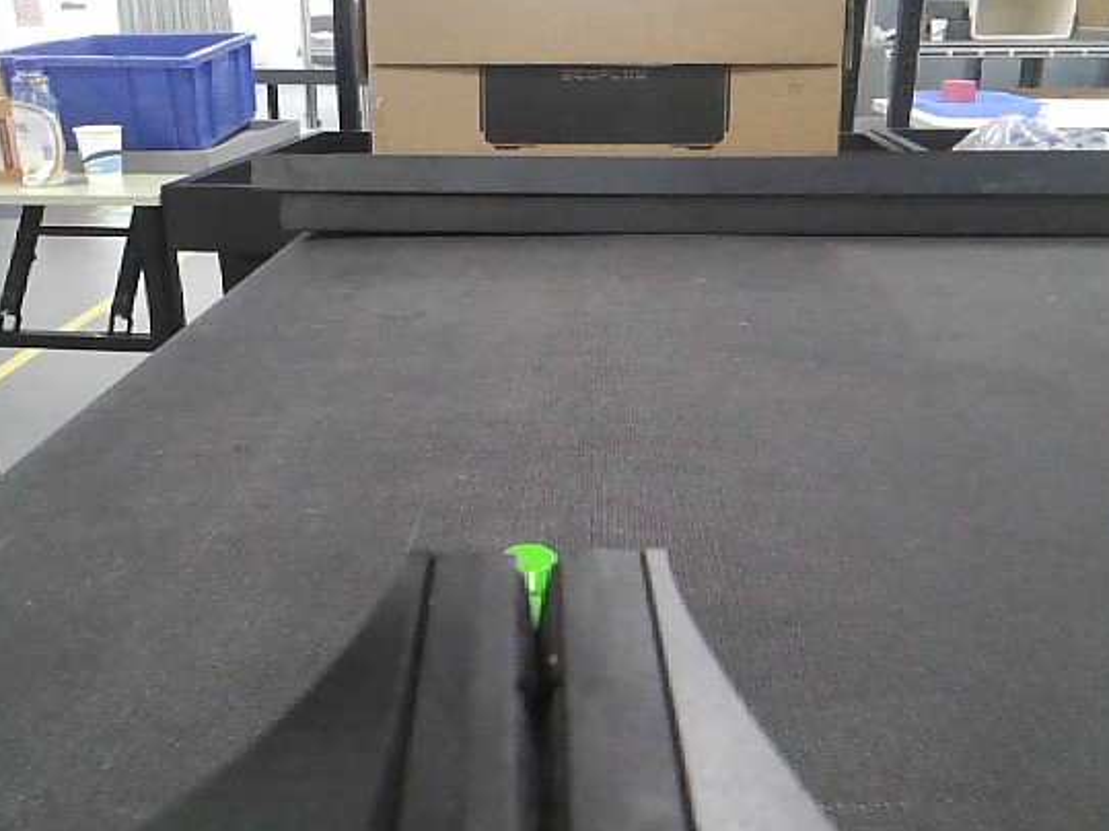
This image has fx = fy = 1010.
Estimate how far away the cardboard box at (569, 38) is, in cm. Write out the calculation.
Real size ≈ 44.5 cm
Endpoints: (367, 38), (842, 38)
Apparent size = 842 - 367 = 475 px
Distance = focal length · real size / apparent size = 1010 · 44.5 / 475 = 94.6 cm
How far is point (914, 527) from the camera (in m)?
0.458
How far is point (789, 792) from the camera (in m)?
0.077
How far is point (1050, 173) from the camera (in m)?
0.946
